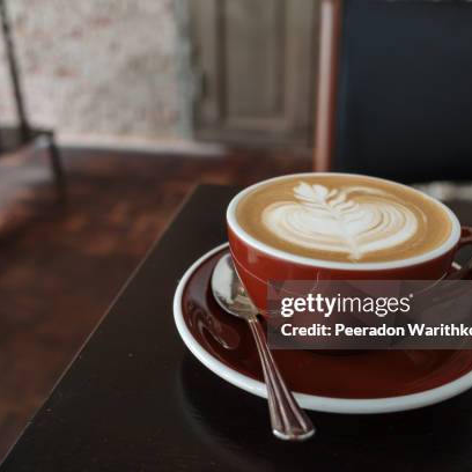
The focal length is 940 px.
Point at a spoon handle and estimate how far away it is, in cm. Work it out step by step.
Location: (280, 395)
Edges: (250, 317), (297, 440)
Size in the image = sqrt((297 - 250)**2 + (440 - 317)**2) = 132 px
Physical size ~ 5.6 cm
Distance from the camera = focal length * physical size / size in the image = 940 * 5.6 / 132 = 39.9 cm
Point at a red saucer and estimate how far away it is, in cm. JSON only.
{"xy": [321, 362], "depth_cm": 44.2}
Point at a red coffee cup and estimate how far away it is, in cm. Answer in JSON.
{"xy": [307, 267], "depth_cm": 42.2}
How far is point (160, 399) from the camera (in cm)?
44.1
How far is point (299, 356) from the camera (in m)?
0.444
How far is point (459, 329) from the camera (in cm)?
45.8
